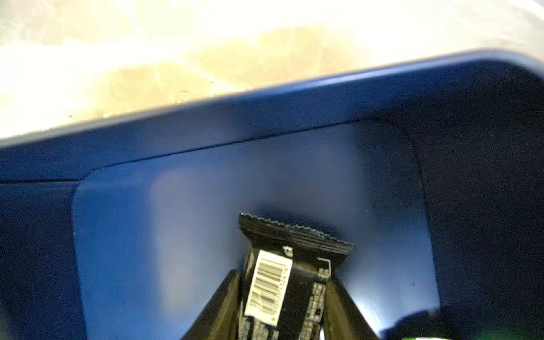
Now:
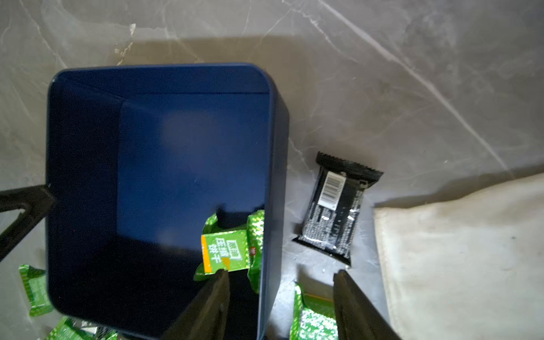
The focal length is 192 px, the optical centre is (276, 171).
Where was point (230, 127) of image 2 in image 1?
[311, 190]
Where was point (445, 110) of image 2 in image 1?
out of view
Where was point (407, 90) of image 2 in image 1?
out of view
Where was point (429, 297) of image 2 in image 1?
out of view
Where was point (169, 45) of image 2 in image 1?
[156, 61]
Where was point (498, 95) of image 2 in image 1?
out of view
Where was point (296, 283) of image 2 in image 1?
out of view
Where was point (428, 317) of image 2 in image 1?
out of view
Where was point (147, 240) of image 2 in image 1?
out of view
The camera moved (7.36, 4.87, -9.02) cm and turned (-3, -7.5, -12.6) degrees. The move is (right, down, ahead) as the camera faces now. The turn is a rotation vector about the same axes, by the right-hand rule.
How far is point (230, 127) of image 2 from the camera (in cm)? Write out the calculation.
In image 1: (311, 190)
Lens distortion: small
Corrected for the turn = (311, 190) rotated by (3, 7.5, 12.6) degrees = (333, 191)
Shift in x = 333 - 230 = 103 px
Pixels from centre = 333 - 276 = 57 px
Depth = (focal length · move right - pixels from centre · move ahead) / shift = (192 · 7.36 - 57 · (-9.02)) / 103 = (1413.12 - (-514.14)) / 103 = 1927.26 / 103 = 18.7 cm
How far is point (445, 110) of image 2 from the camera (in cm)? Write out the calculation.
In image 1: out of view, so can't triangulate
Depth ≈ 15.5 cm
